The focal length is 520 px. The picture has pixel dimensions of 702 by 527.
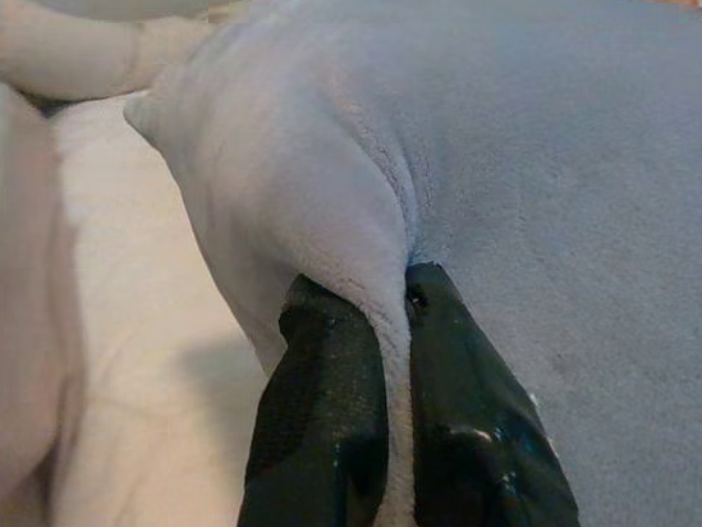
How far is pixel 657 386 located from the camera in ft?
0.299

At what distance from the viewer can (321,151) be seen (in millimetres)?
95

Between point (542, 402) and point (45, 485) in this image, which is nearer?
point (542, 402)

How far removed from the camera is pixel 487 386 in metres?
0.064

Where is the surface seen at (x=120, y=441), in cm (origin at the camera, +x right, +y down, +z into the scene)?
(-17.8, 13.8, 39.8)

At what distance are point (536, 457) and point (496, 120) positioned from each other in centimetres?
7.8

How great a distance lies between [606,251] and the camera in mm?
109

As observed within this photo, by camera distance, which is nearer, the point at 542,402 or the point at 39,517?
the point at 542,402

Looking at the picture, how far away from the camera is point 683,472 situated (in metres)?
0.083

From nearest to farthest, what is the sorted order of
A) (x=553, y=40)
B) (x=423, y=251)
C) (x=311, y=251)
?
(x=311, y=251) < (x=423, y=251) < (x=553, y=40)

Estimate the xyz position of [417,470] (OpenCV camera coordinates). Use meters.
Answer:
(0.008, 0.026, 0.066)

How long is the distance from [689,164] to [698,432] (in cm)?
6.4

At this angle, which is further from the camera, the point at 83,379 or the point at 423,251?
the point at 83,379

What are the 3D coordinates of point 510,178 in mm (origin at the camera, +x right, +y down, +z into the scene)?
(35, -19, 113)

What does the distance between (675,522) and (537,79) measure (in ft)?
0.304

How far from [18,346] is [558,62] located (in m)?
0.440

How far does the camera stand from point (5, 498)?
297 millimetres

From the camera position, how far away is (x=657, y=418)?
0.287 ft

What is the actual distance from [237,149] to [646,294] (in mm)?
90

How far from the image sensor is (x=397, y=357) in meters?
0.070

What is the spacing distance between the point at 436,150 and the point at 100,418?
409 mm

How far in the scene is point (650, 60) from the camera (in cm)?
13.6

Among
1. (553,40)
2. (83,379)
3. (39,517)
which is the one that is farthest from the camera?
(83,379)
